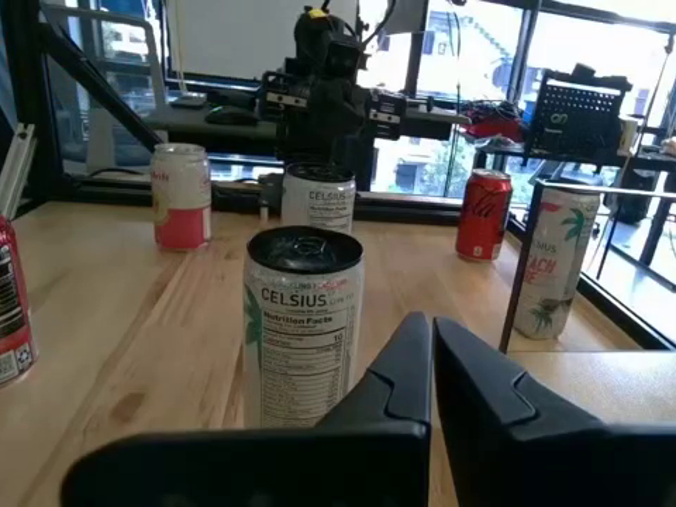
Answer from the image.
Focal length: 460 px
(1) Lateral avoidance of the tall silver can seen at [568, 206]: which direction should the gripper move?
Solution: left
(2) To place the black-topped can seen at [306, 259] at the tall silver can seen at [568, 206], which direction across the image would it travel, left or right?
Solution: right
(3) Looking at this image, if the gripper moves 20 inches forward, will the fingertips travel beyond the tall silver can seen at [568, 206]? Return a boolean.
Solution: True
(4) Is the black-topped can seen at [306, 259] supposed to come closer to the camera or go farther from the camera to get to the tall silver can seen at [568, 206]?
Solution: farther
